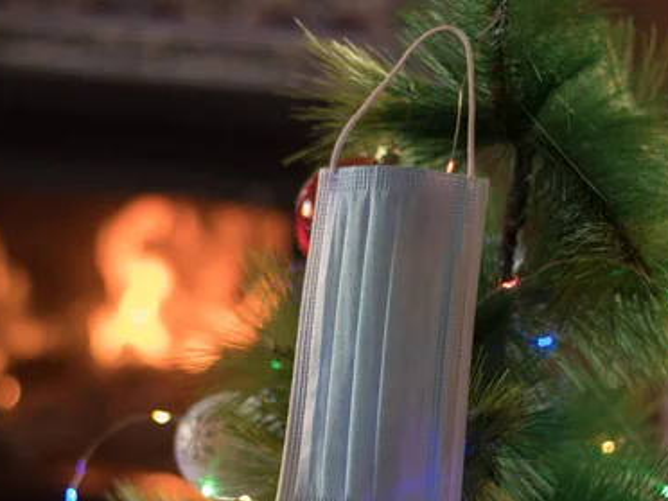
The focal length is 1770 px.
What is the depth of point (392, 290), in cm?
84.1
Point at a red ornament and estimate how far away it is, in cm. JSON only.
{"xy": [309, 203], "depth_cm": 101.8}
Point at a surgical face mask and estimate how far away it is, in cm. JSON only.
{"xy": [383, 349], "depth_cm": 84.0}
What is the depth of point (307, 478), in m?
0.856
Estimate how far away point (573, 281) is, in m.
0.899
